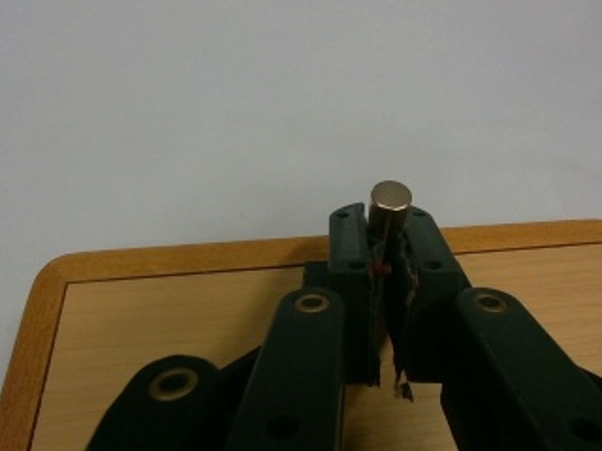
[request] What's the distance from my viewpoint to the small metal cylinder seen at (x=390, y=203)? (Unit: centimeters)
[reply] ~8.3 cm
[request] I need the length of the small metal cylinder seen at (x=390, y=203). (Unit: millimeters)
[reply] ~12 mm
